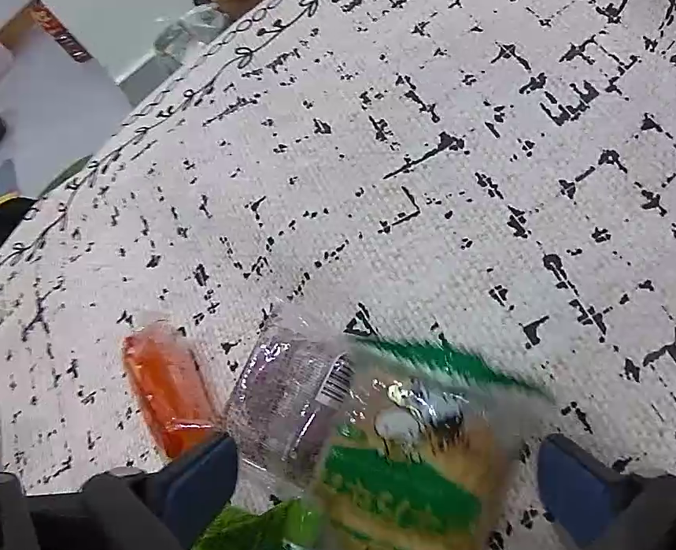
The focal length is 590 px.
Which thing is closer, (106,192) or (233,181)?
(233,181)

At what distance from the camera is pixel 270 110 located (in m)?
0.267

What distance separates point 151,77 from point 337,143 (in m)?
1.171

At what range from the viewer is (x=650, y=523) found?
0.070 meters

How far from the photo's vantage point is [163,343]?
227mm

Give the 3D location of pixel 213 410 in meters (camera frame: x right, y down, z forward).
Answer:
(-0.047, 0.050, 0.212)

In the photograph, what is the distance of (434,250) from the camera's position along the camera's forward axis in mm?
196

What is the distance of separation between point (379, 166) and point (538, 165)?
6.1 cm

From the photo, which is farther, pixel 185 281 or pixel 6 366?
pixel 6 366

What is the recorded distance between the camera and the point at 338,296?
20.6 cm

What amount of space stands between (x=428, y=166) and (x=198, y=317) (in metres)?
0.112

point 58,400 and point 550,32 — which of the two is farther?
point 58,400

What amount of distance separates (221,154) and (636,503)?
232 millimetres

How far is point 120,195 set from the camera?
0.298m

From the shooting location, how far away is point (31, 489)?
0.824ft

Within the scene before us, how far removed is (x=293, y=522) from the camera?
15.0 centimetres

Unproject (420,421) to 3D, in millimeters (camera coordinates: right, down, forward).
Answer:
(19, 34, 135)

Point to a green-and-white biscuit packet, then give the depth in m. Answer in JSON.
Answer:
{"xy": [416, 491], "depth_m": 0.128}
